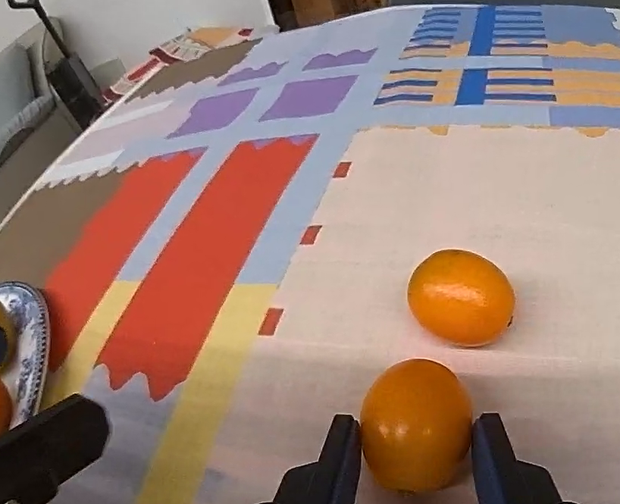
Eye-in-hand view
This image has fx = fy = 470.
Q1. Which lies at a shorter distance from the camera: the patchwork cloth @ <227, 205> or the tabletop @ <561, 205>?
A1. The tabletop

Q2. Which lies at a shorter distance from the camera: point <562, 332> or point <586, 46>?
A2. Point <562, 332>

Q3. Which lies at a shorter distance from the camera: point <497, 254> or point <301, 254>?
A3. Point <497, 254>

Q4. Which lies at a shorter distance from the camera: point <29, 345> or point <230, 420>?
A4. Point <230, 420>

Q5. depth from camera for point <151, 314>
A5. 213 millimeters

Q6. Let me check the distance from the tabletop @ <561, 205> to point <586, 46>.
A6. 210 millimeters

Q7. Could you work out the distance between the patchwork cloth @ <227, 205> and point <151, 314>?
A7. 75 millimeters

